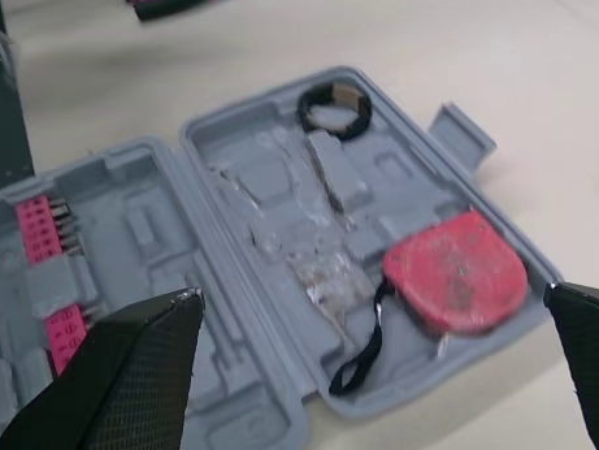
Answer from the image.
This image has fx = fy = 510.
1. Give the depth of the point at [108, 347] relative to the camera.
~7.2 cm
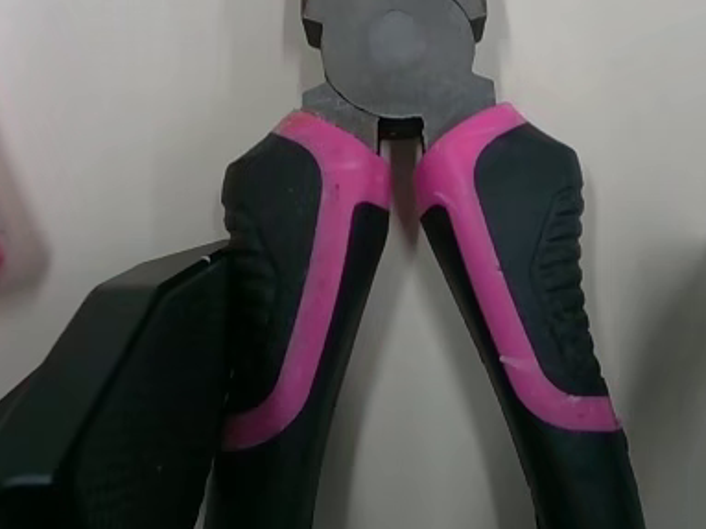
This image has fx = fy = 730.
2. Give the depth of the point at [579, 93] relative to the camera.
~11.1 cm
